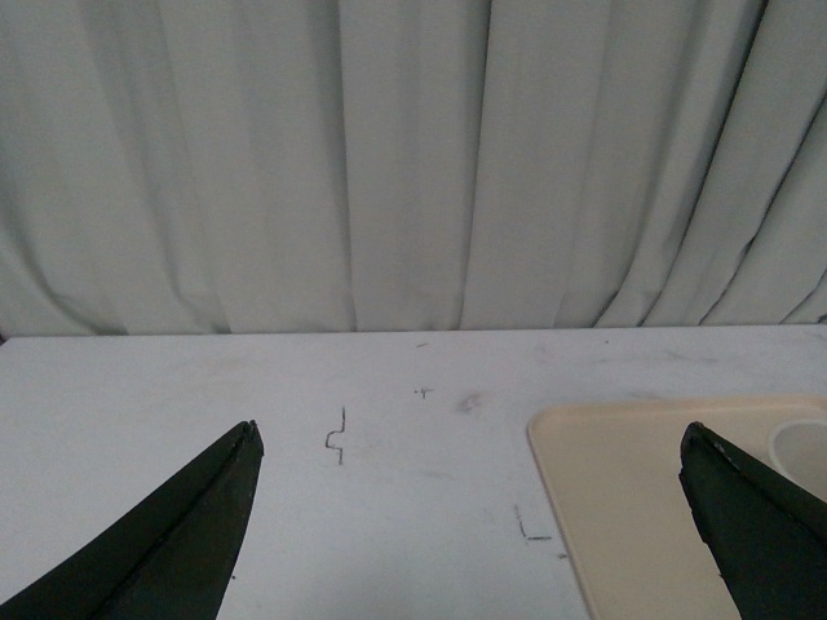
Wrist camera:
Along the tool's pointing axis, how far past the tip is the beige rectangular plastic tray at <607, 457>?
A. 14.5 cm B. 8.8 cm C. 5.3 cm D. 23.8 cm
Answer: D
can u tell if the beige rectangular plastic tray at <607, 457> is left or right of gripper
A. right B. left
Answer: A
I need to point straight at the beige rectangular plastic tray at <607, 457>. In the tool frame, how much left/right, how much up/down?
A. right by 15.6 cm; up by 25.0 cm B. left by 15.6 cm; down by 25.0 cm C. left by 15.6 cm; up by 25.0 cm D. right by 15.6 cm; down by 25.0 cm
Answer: D
